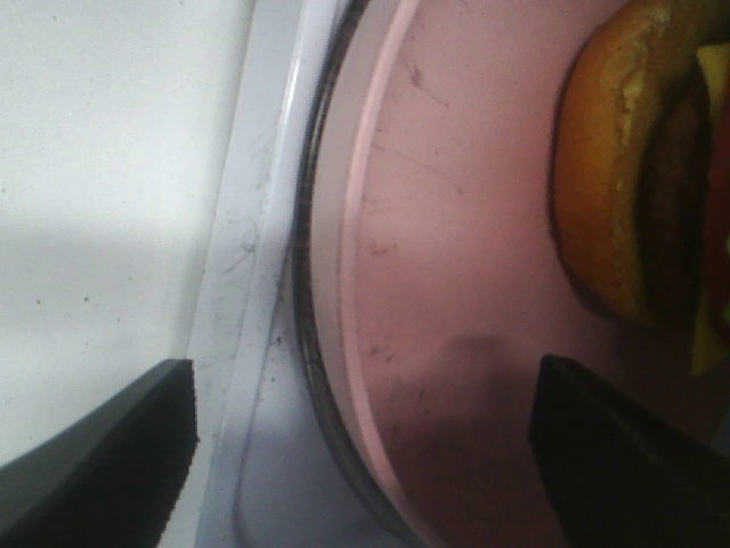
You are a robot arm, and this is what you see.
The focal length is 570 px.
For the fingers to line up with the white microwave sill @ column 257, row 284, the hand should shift 25 millimetres to the left.
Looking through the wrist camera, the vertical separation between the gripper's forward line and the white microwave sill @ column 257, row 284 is 18 millimetres up.
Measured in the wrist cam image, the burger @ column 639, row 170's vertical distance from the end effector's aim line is 38 millimetres up.
